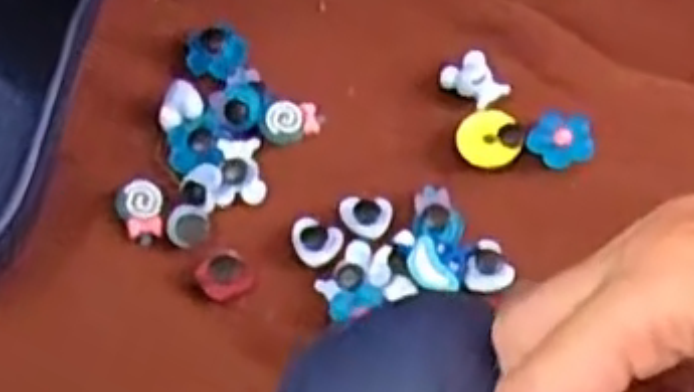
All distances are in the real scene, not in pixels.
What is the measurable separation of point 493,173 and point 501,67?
2.12 inches

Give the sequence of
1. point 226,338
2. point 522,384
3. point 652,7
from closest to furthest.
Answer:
1. point 522,384
2. point 226,338
3. point 652,7

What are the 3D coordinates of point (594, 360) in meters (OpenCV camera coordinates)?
(0.051, 0.034, 0.234)

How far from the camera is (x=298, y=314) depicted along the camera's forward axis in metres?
0.417

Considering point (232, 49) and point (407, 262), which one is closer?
point (407, 262)

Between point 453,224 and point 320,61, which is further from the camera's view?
point 320,61

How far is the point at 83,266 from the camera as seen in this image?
0.448 metres

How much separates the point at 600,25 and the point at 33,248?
9.69 inches

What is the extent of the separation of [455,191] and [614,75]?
86 millimetres

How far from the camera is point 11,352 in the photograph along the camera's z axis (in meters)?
0.429

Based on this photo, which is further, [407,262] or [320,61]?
[320,61]

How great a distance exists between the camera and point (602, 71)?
0.464m

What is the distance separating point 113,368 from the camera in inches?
16.53

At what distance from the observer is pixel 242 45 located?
0.483 metres

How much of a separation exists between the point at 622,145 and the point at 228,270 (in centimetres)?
16.0

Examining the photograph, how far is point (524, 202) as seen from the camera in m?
0.441

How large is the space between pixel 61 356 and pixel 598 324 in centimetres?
25.1

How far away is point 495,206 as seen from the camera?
44.0 centimetres

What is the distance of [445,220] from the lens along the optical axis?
17.00 inches

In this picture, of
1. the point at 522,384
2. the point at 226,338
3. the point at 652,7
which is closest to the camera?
the point at 522,384

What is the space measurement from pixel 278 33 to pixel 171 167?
77 millimetres

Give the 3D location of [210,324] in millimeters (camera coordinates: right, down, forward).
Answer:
(-50, 47, 423)

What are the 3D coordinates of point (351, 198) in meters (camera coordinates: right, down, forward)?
(0.002, 0.001, 0.437)
